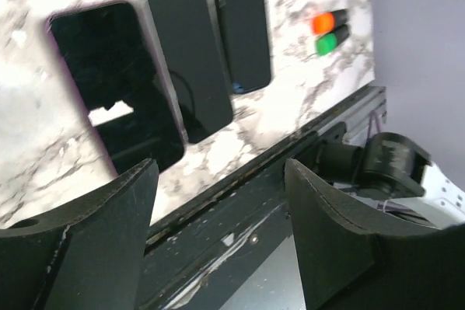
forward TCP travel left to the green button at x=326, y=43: 31 cm
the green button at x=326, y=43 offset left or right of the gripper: 15 cm to the right
